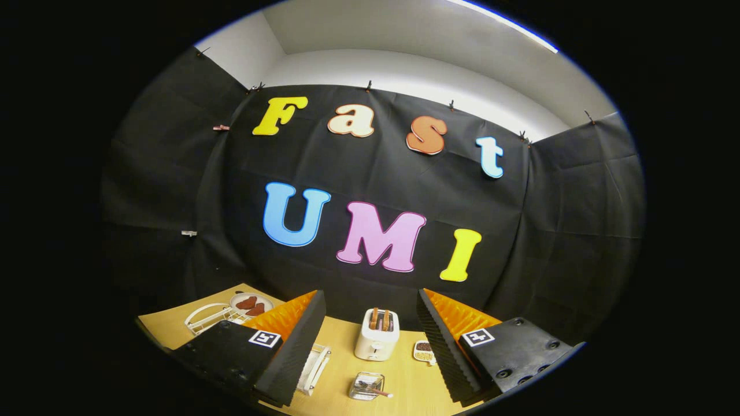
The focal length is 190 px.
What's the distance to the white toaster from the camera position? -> Around 45.0 cm
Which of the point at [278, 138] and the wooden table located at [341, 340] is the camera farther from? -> The point at [278, 138]
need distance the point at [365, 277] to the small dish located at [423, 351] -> Around 45.7 cm
